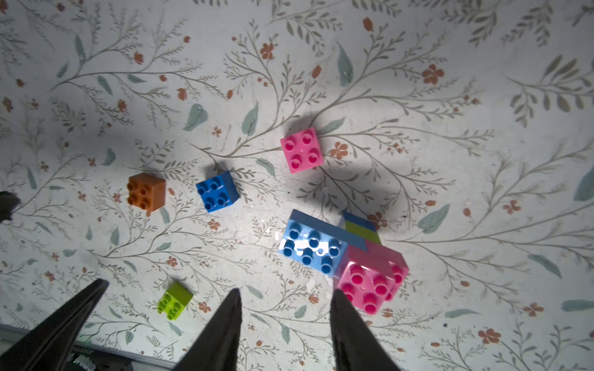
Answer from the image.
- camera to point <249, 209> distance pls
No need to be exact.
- 232 mm from the camera.
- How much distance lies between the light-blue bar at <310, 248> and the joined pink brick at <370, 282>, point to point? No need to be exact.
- Close to 47 mm.
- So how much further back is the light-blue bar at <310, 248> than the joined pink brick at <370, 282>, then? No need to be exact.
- My estimate is 23 mm.
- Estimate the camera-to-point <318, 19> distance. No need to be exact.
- Estimated at 172 mm.
